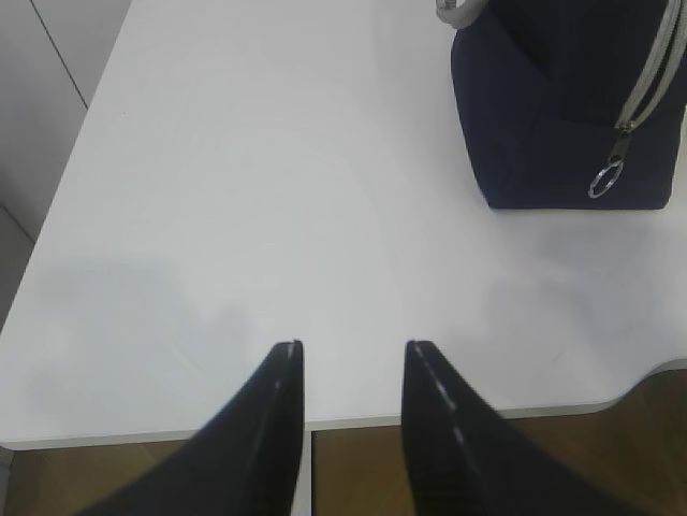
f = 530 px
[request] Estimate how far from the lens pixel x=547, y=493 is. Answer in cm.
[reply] It's about 6.5cm away.
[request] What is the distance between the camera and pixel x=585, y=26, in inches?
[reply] It's about 11.6in away.
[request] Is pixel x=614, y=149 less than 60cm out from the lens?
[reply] yes
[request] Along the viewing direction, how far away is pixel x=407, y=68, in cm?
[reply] The depth is 54.2cm.
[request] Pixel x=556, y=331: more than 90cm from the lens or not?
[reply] no
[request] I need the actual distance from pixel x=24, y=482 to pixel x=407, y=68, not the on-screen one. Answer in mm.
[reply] Best guess: 1026mm.
